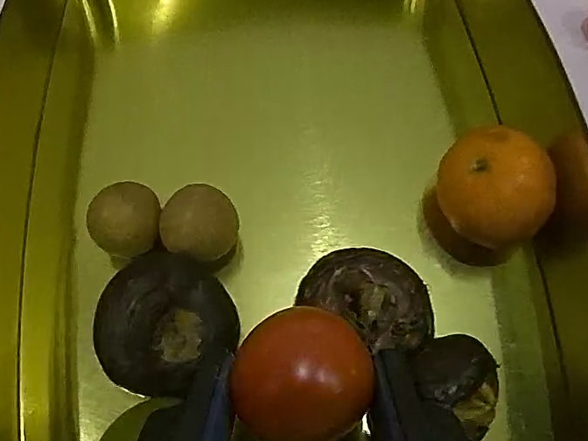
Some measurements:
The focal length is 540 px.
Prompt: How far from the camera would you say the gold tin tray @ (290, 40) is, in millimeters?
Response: 205 millimeters

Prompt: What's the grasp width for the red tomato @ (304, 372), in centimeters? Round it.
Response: 3 centimeters

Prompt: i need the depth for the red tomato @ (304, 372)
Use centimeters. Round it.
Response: 10 centimeters

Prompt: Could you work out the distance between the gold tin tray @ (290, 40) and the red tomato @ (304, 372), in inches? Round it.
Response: 6 inches

